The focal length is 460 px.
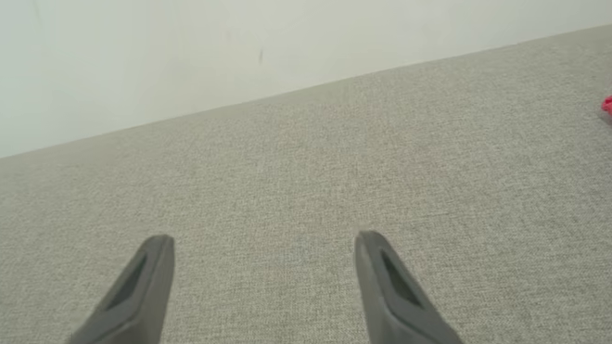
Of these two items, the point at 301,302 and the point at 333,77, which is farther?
the point at 333,77

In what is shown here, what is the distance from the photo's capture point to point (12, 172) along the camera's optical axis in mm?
430

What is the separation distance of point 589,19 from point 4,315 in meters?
0.667

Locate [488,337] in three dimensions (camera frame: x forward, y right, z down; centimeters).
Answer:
(17.2, 7.1, 6.3)

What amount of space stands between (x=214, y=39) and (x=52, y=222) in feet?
1.230

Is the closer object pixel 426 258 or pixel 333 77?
pixel 426 258

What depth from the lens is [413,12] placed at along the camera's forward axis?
59.3 centimetres

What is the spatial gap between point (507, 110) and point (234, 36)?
403 mm

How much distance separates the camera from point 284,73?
0.636 metres

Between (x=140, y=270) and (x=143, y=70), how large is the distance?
23.59 inches

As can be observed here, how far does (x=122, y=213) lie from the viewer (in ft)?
0.991

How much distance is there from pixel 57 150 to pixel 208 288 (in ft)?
1.094

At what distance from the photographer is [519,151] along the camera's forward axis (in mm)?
265

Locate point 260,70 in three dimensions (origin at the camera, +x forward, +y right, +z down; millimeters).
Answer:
(635, -61, -134)

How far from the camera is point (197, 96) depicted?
0.656m

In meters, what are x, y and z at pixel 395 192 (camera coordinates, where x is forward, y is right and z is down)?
(0.256, 0.050, 0.011)

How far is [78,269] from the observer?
260 mm

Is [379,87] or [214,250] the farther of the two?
[379,87]

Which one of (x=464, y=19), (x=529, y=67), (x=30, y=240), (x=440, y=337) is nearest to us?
(x=440, y=337)

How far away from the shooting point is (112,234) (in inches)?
11.20

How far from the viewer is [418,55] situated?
24.18 inches

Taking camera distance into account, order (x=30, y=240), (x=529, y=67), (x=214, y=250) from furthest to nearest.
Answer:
(x=529, y=67)
(x=30, y=240)
(x=214, y=250)

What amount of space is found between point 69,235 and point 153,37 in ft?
1.303
